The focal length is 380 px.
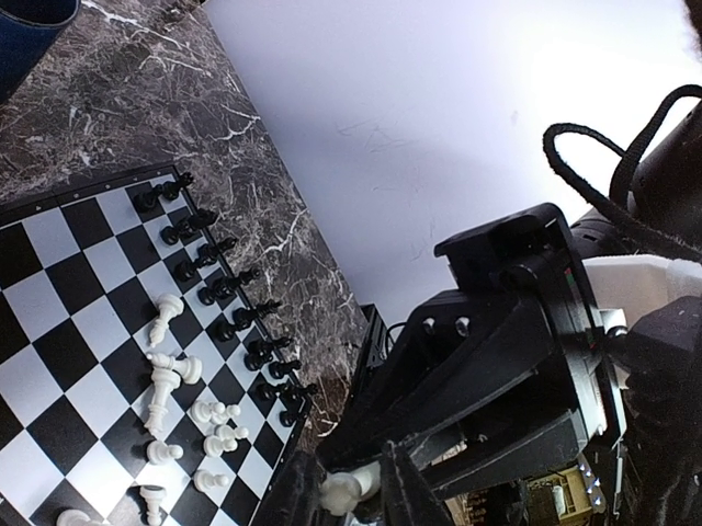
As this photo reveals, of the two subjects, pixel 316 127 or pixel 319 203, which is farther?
pixel 319 203

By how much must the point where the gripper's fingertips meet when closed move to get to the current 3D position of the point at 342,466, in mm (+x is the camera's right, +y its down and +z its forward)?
(-2, 4, 5)

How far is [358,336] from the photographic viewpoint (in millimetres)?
612

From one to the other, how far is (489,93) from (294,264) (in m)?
0.440

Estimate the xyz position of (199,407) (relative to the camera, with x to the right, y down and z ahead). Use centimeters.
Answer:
(-9.7, 9.7, 23.2)

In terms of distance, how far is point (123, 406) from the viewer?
0.184m

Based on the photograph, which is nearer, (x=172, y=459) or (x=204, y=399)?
(x=172, y=459)

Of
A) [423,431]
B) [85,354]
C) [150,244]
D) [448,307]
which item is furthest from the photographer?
[150,244]

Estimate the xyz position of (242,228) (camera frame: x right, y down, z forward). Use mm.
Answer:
(-112, -41, 417)

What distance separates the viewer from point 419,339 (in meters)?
0.142

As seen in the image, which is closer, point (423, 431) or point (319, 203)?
point (423, 431)

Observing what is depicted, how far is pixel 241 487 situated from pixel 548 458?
8.75 inches

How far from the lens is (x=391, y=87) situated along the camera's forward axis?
603 mm

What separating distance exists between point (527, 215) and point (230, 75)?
57.0 centimetres

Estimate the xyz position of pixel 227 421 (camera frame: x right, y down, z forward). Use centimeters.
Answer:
(-8.5, 11.7, 25.5)

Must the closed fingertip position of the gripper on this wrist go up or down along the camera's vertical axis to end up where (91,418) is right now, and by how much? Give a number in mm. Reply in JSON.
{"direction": "down", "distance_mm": 29}

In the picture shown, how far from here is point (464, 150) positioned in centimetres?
61.7

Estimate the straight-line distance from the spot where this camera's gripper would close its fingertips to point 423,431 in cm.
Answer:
2.3

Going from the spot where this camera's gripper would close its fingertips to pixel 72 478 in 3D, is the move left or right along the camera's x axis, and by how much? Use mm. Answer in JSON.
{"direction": "left", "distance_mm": 138}

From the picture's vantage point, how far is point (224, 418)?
24.6 centimetres

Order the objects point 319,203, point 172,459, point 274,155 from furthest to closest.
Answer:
point 319,203 → point 274,155 → point 172,459

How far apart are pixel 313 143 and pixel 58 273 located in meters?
0.548

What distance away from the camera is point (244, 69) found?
63.5cm

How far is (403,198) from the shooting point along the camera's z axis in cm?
66.7

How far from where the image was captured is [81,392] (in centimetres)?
16.3

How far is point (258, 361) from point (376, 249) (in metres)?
0.434

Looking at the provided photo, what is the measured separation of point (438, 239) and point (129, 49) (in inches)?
22.75
